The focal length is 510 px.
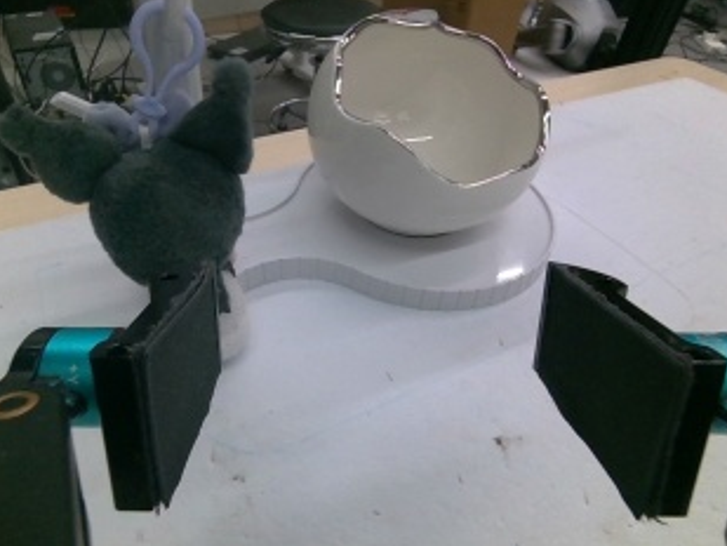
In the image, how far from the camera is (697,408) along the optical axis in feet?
0.233

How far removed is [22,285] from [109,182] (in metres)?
0.127

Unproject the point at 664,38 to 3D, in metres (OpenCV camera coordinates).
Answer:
(0.733, -0.572, 1.287)

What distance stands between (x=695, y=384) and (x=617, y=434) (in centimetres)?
1.8

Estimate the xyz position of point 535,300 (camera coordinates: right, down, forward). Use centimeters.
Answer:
(9.7, 1.5, 29.8)

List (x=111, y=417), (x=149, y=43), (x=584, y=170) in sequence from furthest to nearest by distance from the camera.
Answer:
(x=584, y=170)
(x=149, y=43)
(x=111, y=417)

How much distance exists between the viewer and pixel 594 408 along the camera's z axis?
9.0 centimetres

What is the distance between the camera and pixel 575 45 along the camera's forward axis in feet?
7.129

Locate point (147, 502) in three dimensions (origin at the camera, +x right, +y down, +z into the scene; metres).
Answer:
(-0.031, 0.033, 0.072)

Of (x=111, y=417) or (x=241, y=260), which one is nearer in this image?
(x=111, y=417)

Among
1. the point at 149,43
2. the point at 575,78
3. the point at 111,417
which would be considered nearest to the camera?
the point at 111,417

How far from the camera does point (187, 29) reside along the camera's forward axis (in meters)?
0.190

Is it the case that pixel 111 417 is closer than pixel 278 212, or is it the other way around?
pixel 111 417

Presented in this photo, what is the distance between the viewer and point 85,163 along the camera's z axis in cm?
18.9

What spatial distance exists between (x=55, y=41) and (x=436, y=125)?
137.3cm

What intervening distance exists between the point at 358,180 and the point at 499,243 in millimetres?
100

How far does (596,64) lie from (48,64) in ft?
6.693

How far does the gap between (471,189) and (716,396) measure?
0.195 meters

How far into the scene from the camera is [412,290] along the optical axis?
0.915ft

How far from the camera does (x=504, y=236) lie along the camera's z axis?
0.318 m

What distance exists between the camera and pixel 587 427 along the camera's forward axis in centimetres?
9.2

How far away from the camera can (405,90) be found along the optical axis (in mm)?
335

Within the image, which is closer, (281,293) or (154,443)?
(154,443)
